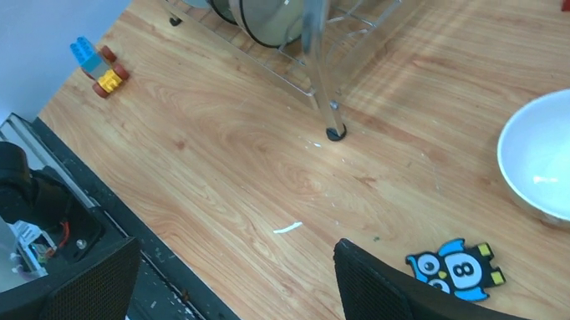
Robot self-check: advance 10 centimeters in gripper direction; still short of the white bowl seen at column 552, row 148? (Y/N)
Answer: Y.
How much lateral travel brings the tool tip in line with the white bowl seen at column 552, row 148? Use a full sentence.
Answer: The sideways correction needed to align the end effector with the white bowl seen at column 552, row 148 is 10.7 inches to the right.
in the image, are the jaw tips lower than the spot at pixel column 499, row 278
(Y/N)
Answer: N.
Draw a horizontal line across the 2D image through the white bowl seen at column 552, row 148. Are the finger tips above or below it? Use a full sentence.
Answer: In the 2D image, the finger tips are below the white bowl seen at column 552, row 148.
